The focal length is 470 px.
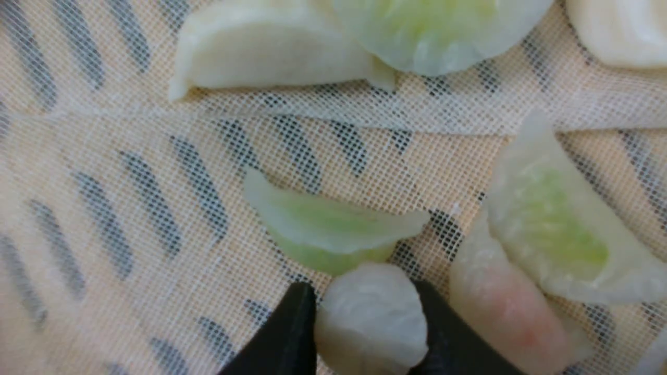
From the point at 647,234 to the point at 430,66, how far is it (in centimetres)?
7.2

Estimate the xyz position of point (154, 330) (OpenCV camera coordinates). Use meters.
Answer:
(-0.051, 0.036, 0.128)

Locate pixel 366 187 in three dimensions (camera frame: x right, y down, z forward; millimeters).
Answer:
(6, -2, 123)

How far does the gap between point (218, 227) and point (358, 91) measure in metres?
0.052

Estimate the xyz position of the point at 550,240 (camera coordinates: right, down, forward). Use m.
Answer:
(0.049, 0.011, 0.113)

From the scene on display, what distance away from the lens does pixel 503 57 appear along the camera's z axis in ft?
0.394

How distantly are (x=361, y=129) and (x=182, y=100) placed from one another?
1.85 inches

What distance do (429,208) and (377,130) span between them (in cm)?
2.4

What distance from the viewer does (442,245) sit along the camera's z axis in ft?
0.393

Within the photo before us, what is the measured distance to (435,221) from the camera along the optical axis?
0.397 ft

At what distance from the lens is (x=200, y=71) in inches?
4.44

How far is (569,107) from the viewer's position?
0.390 feet

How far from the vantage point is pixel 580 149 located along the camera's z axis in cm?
12.1

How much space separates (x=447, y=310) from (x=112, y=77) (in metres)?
0.102

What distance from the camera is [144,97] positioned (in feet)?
0.406

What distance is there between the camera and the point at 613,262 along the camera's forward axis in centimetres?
11.1

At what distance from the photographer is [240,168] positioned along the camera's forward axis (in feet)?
0.410

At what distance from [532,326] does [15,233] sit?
0.440 ft
